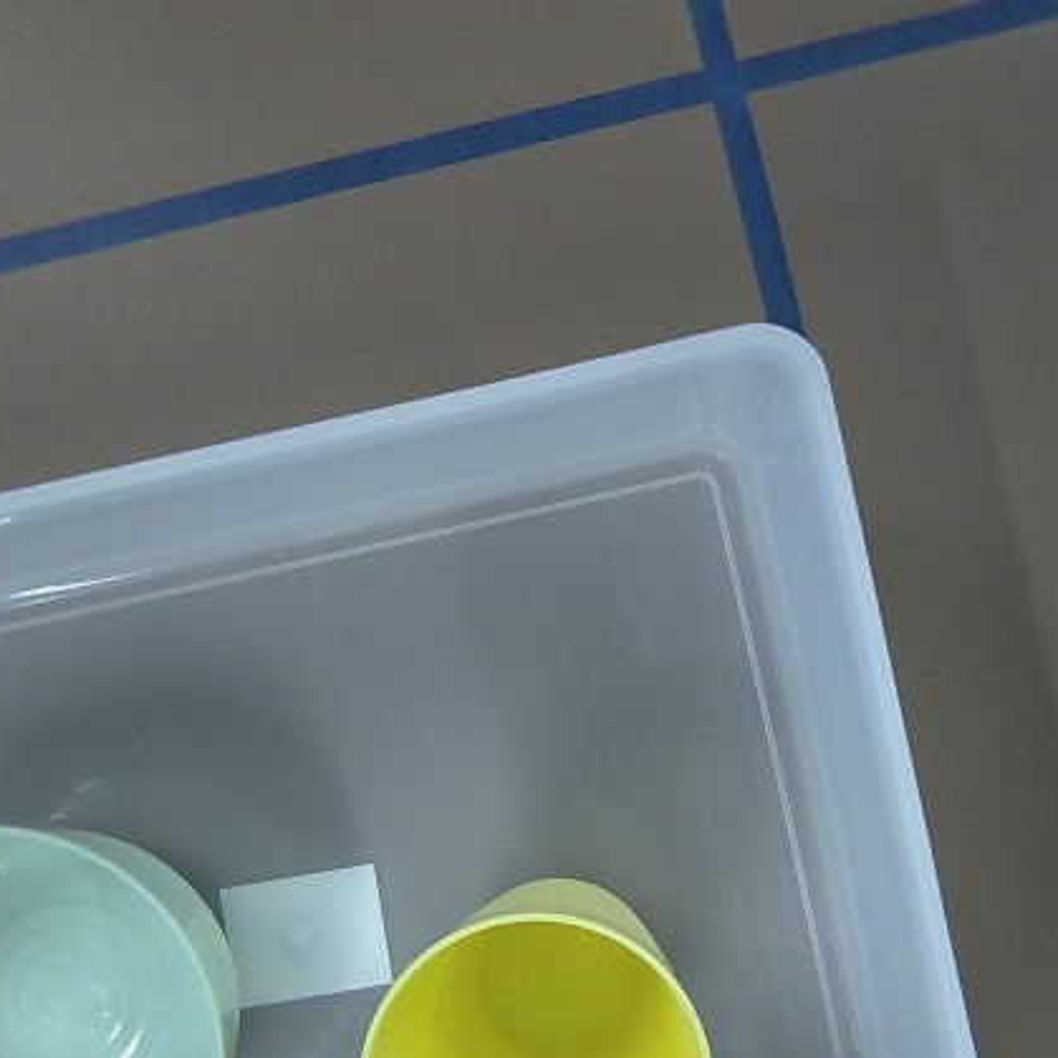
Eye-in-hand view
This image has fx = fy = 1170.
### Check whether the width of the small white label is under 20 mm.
No.

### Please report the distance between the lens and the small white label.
339 mm.

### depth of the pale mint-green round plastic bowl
333 mm.

